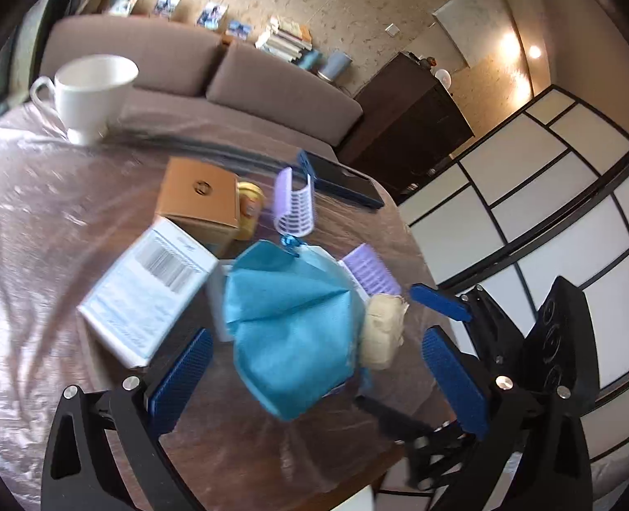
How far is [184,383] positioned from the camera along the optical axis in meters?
0.077

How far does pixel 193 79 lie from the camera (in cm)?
87.6

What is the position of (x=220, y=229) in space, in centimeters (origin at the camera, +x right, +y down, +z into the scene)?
(-6.0, -1.7, 15.4)

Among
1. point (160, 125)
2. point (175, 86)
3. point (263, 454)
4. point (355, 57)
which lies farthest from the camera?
point (355, 57)

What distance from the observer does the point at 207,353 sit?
0.100 metres

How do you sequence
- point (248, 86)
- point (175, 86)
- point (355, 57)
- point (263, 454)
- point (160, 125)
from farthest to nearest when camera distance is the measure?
point (355, 57) > point (248, 86) > point (175, 86) > point (160, 125) > point (263, 454)

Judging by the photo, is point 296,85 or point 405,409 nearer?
point 405,409

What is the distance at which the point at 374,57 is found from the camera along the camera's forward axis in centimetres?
132.1

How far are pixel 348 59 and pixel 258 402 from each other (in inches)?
68.18

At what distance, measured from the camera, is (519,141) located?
31.87 inches

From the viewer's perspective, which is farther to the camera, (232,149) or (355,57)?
(355,57)

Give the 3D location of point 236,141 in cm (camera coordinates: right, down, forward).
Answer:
(-9.8, -14.3, 28.3)

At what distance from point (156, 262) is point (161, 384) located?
7.0 centimetres

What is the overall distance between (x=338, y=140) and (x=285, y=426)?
1.690m

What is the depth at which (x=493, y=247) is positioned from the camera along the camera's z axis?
79.4 cm

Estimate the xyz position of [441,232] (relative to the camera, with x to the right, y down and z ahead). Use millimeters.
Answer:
(596, -112, 1081)

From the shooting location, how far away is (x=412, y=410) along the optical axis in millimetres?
228

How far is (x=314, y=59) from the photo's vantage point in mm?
1172

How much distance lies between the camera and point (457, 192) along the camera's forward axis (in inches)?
42.61

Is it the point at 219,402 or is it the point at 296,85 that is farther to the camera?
the point at 296,85

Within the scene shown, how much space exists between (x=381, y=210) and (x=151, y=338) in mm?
403

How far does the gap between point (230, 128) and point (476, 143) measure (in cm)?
133.4

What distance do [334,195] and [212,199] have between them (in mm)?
222
